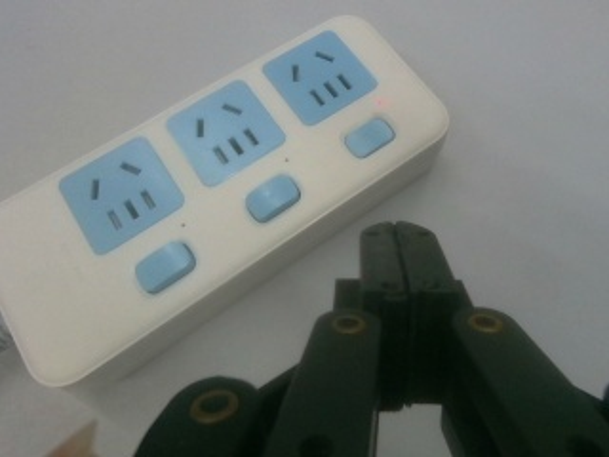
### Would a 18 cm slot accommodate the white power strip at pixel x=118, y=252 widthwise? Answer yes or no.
yes

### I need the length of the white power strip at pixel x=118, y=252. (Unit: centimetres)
16.5 cm

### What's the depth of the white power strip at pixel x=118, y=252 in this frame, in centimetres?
13.7 cm

